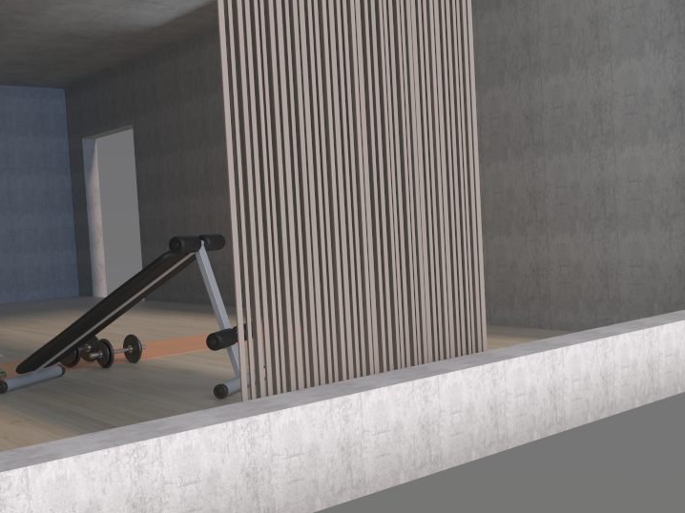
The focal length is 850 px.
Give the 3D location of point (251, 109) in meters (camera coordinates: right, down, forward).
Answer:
(-0.27, -0.44, 2.51)

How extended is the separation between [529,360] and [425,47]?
117cm

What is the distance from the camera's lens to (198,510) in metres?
2.14

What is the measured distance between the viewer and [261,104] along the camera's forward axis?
2530 mm

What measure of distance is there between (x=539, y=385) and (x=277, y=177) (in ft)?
4.07

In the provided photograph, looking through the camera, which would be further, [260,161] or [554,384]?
[554,384]

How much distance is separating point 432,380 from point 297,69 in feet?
3.51

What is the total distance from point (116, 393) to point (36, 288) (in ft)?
24.3

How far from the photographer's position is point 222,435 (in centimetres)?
219

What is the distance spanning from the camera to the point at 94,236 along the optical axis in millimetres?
10950

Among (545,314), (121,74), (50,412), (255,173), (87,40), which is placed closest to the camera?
(255,173)

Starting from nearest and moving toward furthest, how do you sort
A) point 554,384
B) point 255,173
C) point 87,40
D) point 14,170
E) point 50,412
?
1. point 255,173
2. point 554,384
3. point 50,412
4. point 87,40
5. point 14,170

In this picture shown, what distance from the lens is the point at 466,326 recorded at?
314cm

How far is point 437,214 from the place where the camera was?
3.05 meters

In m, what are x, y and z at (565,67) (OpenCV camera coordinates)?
(1.38, -1.17, 5.34)

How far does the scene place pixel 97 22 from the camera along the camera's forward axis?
784 cm

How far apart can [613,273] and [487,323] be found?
1053 mm

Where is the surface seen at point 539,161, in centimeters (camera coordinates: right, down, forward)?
(127, -61, 552)

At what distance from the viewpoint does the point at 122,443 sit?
2.02 metres

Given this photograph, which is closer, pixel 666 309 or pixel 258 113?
pixel 258 113

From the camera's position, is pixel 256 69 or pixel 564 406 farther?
pixel 564 406

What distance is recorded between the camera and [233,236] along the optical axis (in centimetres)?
247

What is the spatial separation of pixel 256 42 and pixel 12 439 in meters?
1.83
